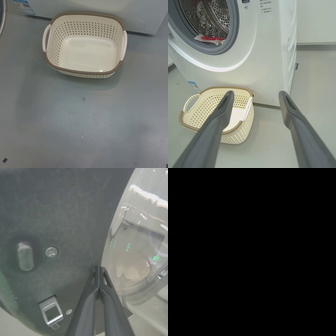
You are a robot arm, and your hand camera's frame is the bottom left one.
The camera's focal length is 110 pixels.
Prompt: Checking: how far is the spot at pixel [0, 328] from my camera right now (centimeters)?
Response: 40.1 cm

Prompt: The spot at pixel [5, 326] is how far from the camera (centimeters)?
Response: 40.8 cm

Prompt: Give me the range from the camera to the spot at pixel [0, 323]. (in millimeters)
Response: 415 mm

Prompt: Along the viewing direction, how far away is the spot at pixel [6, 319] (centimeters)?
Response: 42.5 cm

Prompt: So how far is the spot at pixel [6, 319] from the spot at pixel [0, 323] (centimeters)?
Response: 2.1 cm

